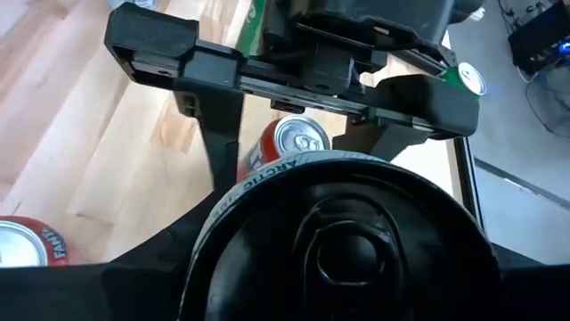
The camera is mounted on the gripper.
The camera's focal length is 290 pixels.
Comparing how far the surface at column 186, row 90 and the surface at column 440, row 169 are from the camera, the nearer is the surface at column 186, row 90.
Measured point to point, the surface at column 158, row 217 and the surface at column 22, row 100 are 178 millimeters apart.
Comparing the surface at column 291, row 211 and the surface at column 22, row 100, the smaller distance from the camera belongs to the surface at column 291, row 211.
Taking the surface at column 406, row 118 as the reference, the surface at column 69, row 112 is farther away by 144 millimeters.
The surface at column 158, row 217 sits 295 millimeters from the camera.
